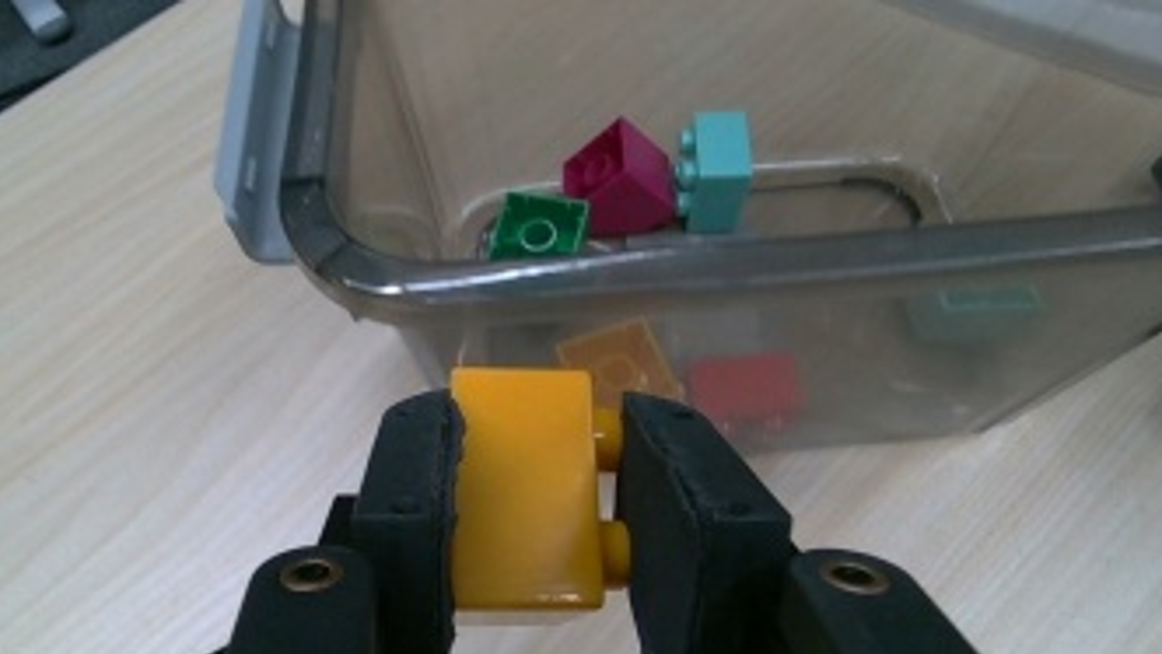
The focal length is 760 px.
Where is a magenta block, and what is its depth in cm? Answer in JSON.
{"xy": [617, 173], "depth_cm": 28.7}
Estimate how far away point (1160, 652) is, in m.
0.220
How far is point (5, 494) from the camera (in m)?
0.287
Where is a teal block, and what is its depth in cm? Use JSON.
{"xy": [712, 169], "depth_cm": 27.2}
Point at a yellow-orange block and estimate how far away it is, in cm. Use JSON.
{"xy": [526, 536], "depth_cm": 9.7}
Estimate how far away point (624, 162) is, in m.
0.279
